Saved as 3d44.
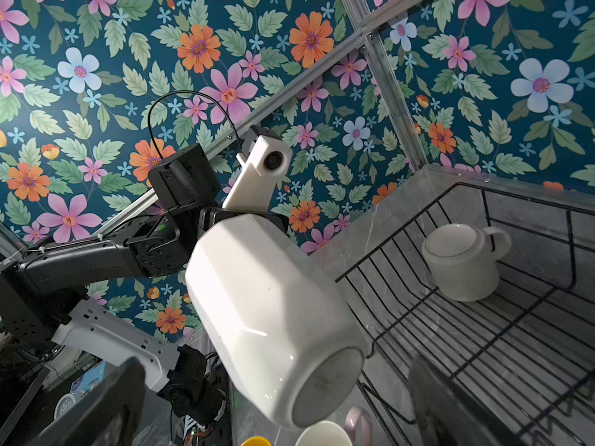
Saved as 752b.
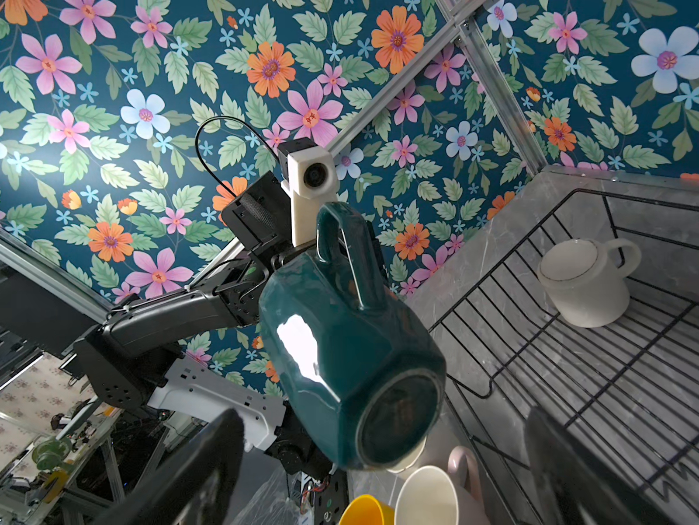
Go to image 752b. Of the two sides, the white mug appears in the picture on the right.
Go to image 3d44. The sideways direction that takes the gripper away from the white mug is left.
